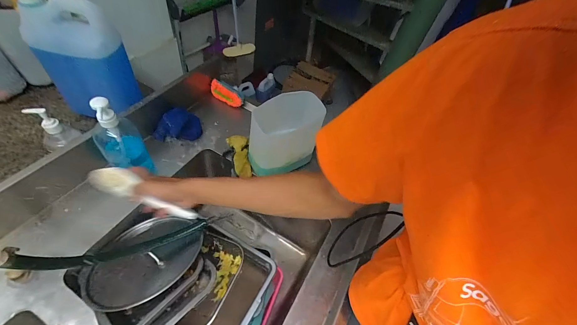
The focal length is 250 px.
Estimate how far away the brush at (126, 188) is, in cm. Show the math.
Opposite edges: (87, 176), (198, 215)
Actual span parallel to the image plane ≈ 22.7 cm
Span in the image = √((198 - 87)² + (215 - 176)²) = 118 px
Distance = focal length · actual span / span in the image = 250 · 22.7 / 118 = 48.1 cm
